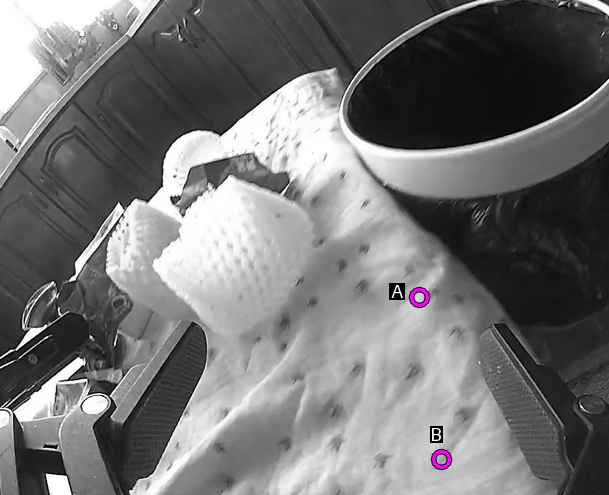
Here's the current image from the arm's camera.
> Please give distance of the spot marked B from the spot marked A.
about 7.2 centimeters
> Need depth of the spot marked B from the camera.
about 11.7 centimeters
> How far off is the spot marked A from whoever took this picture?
about 16.4 centimeters
